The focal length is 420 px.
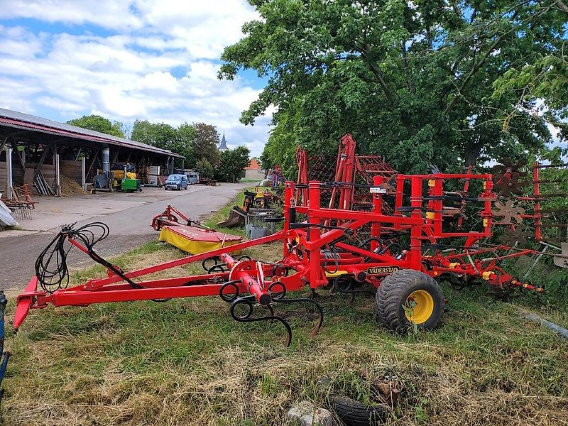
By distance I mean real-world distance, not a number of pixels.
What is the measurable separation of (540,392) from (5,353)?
406cm

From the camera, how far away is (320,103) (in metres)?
8.65

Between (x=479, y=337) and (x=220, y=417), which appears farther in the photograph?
(x=479, y=337)

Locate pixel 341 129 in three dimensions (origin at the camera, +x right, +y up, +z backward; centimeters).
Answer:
(133, 193, -959)

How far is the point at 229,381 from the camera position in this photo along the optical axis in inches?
128

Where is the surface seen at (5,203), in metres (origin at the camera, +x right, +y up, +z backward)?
(-8.41, 0.29, -12.58)

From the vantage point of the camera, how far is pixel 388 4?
8.27 metres

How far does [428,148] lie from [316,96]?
250cm

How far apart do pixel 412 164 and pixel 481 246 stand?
275 centimetres

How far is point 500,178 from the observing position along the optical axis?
618 centimetres

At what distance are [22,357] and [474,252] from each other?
5.04 metres

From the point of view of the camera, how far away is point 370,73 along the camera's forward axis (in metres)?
8.85

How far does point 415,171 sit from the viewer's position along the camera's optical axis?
323 inches

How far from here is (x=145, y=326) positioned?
4.39 metres

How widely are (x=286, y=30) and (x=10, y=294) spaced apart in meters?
6.89

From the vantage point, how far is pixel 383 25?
8.61 m

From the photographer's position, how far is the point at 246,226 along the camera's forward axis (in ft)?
34.2

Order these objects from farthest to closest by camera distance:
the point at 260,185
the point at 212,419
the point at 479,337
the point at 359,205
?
1. the point at 260,185
2. the point at 359,205
3. the point at 479,337
4. the point at 212,419

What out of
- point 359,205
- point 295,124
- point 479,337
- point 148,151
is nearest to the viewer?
point 479,337

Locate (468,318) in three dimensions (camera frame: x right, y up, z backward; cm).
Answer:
(216, -123, -486)

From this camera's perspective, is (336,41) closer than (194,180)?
Yes

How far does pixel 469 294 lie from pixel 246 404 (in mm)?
4017

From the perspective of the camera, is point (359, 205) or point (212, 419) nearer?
point (212, 419)
